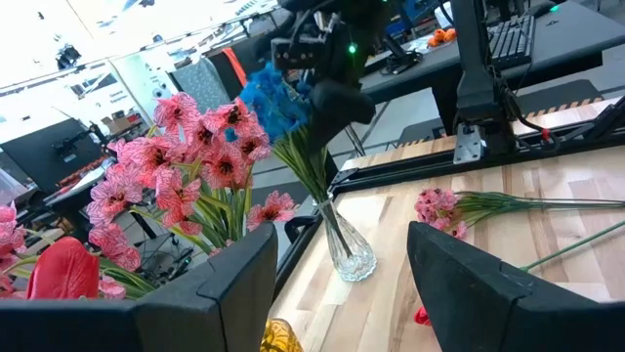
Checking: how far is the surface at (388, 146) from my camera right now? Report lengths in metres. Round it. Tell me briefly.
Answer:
The surface at (388, 146) is at a depth of 3.0 meters.
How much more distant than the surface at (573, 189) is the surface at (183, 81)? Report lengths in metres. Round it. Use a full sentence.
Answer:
Measured from the camera, the surface at (183, 81) sits behind the surface at (573, 189) by 4.8 meters.
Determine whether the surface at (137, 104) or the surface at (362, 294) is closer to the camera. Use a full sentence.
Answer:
Of the surface at (362, 294) and the surface at (137, 104), the one nearer the lens is the surface at (362, 294).
